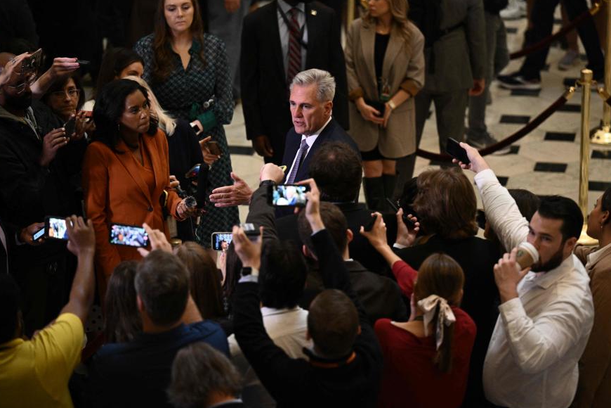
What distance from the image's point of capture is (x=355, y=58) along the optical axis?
1355 centimetres

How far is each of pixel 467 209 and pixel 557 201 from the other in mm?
502

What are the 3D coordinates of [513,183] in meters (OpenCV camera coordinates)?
(1.62, -0.16, 15.46)

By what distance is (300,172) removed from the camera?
10.5m

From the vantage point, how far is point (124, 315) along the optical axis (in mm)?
7313

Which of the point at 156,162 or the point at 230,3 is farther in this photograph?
the point at 230,3

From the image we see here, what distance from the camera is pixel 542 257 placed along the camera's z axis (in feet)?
26.0

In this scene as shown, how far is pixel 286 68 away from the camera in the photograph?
1316 cm

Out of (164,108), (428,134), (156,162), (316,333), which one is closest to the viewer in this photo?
(316,333)

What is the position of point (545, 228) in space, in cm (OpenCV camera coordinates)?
(96, 10, 793)

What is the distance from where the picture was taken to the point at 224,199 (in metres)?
9.69

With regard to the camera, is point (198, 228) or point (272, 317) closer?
point (272, 317)

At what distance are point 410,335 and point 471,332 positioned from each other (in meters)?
0.25

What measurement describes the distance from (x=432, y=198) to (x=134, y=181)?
6.34 feet

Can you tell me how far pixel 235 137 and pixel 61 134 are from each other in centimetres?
791

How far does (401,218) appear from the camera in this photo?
29.1 ft

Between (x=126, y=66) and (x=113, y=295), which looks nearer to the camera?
(x=113, y=295)

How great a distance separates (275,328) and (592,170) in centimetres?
898

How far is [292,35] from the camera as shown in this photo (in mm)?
13069

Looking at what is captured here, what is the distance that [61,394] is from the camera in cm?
726

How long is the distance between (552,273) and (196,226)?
3497mm

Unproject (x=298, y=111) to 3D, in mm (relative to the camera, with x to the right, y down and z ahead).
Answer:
(-35, -490, 10538)

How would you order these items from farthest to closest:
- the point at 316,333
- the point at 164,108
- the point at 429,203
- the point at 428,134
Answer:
1. the point at 428,134
2. the point at 164,108
3. the point at 429,203
4. the point at 316,333
